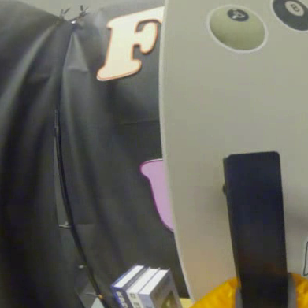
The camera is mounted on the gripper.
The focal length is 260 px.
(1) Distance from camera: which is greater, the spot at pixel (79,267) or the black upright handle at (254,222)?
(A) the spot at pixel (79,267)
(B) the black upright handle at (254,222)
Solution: A
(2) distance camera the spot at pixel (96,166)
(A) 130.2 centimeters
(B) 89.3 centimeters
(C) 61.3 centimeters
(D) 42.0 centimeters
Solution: B
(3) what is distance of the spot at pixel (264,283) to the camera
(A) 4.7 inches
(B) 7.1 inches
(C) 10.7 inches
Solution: A
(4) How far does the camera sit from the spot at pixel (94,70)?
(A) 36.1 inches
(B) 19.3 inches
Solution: A
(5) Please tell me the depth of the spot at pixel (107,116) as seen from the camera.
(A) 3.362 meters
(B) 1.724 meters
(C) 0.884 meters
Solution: C
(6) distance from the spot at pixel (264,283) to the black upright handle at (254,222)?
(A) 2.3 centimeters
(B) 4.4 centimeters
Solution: B
